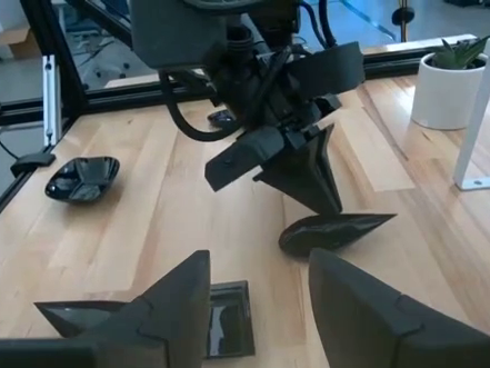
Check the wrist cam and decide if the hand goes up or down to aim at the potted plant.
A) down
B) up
B)
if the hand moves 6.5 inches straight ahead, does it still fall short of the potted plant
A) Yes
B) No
A)
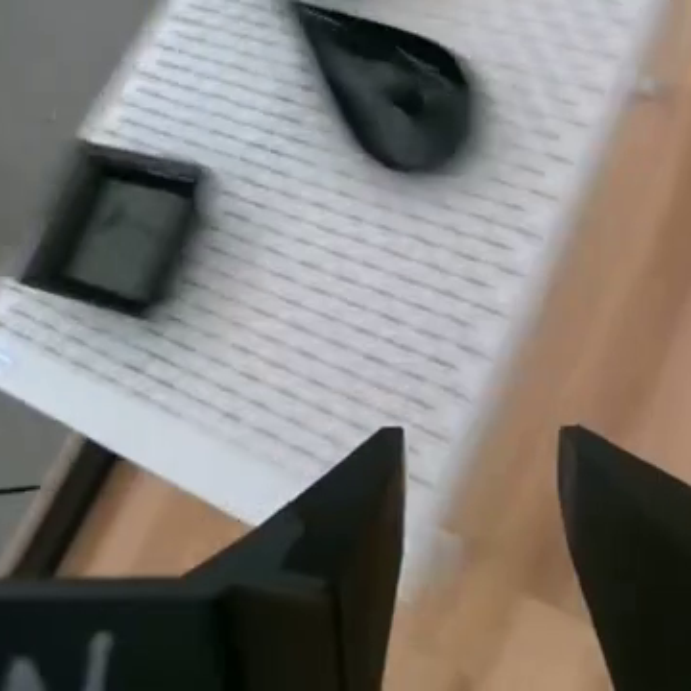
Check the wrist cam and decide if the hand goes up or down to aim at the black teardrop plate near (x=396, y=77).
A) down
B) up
B)
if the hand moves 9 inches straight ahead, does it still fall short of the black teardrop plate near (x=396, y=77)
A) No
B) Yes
A)
